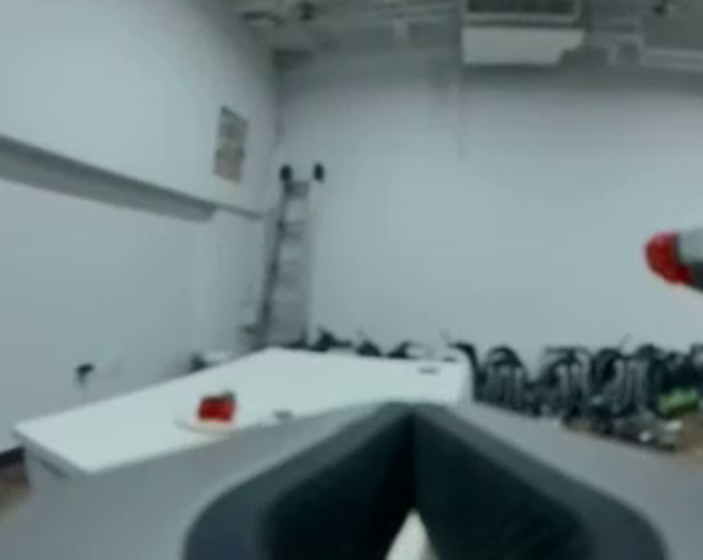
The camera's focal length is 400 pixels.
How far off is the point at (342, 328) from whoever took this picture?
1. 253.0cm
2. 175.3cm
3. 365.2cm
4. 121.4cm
3
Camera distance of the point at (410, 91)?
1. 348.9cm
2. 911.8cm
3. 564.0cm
1
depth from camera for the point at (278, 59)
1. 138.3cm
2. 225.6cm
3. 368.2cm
3
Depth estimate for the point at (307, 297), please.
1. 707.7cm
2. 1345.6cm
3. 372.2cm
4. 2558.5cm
3
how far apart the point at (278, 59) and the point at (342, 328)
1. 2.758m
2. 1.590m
1
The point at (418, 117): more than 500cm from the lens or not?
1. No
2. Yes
1
